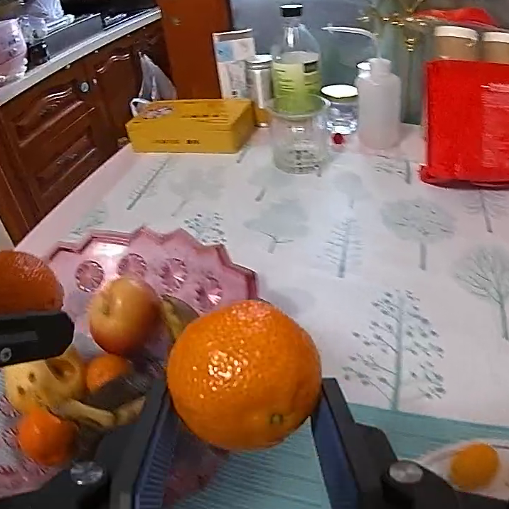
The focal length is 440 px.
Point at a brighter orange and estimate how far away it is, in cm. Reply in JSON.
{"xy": [244, 375], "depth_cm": 9.9}
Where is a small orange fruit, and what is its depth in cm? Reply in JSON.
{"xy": [474, 464], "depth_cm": 23.7}
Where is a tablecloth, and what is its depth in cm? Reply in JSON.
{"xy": [492, 285], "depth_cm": 37.8}
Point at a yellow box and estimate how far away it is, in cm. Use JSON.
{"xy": [190, 125], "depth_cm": 60.7}
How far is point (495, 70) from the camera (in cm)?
41.1
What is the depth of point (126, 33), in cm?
160.6
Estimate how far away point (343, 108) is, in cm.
60.2
